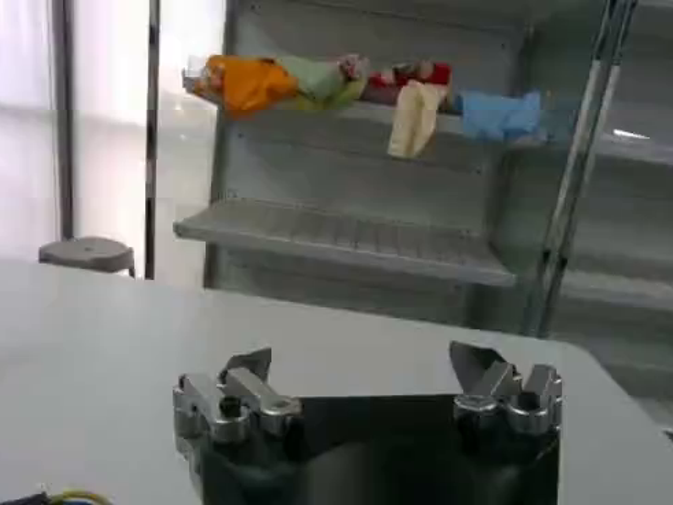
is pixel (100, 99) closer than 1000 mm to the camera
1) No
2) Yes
1

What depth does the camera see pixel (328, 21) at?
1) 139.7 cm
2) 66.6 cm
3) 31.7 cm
1

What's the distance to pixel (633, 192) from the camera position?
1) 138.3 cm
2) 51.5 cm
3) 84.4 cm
1

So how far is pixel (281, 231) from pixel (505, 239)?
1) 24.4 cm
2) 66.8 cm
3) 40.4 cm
2

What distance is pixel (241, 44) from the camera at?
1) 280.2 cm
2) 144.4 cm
2

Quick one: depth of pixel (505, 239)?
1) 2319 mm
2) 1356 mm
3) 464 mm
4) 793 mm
2

